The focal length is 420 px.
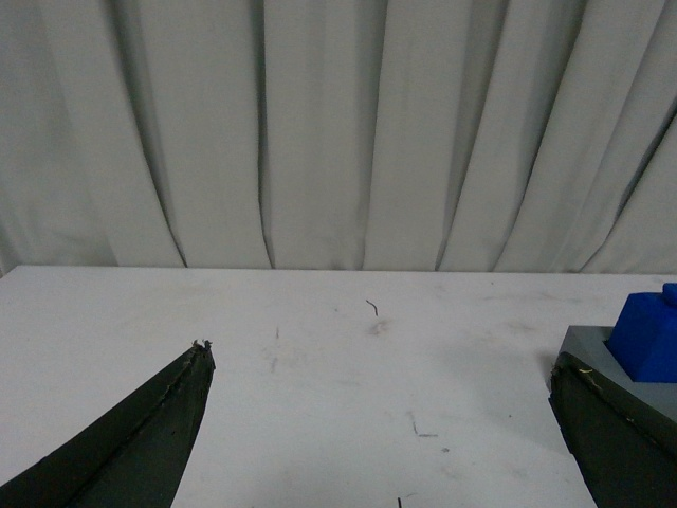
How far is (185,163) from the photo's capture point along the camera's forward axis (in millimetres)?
504

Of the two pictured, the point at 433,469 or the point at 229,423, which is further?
the point at 229,423

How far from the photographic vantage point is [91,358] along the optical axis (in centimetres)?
45.0

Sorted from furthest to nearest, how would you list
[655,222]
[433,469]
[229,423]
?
1. [655,222]
2. [229,423]
3. [433,469]

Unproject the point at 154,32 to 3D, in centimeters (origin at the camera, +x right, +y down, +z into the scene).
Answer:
(-18.5, -23.1, 42.3)

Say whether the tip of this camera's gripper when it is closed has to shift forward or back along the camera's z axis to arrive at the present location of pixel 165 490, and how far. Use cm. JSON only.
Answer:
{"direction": "back", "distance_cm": 2.0}

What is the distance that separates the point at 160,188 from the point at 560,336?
525 mm

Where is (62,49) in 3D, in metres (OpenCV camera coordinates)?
(-0.280, -0.214, 0.425)

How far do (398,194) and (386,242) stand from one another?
0.078 metres

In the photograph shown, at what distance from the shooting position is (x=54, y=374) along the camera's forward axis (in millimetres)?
429

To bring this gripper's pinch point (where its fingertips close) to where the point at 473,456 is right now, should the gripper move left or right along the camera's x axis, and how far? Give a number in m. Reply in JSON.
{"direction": "right", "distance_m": 0.107}

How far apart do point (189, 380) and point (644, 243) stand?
690 mm

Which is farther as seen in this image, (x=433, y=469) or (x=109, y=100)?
(x=109, y=100)

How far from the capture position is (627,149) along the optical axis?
50.3 cm

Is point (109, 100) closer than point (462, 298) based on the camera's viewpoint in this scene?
Yes

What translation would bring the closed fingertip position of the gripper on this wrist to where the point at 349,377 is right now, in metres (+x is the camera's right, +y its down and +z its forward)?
(0.003, 0.100, 0.334)

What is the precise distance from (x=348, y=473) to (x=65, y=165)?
483 millimetres

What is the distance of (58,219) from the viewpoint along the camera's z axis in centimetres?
56.6

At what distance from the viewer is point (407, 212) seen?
0.548 metres

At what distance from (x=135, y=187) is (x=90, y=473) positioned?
0.519 meters

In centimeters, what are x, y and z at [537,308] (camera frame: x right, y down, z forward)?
(26.2, 6.4, 55.2)

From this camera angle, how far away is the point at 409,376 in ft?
1.441

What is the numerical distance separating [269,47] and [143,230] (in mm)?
292

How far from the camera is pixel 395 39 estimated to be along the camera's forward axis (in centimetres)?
42.3

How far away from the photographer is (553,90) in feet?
1.548

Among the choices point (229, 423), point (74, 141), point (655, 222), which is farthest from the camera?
point (655, 222)

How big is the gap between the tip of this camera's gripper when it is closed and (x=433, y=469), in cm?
29.9
